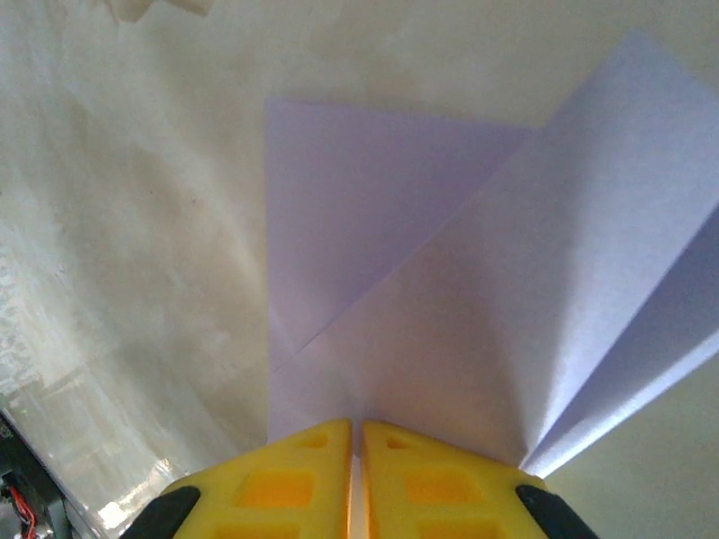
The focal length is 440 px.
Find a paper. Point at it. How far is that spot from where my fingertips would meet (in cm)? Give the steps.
Where the fingertips would meet: pixel (362, 441), depth ≈ 9.3 cm
Paper: pixel (470, 343), depth ≈ 7.2 cm
Ahead = object depth - fingertip depth = 7.2 - 9.3 = -2.1 cm
Right of the fingertips ≈ 1.7 cm
Down from the fingertips ≈ -2.4 cm
Distance = sqrt(ahead^2 + right^2 + down^2) = sqrt((-2.1)^2 + 1.7^2 + (-2.4)^2) = 3.6 cm
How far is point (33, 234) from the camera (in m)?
0.19
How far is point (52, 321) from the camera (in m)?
0.21
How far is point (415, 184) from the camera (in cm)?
7.0
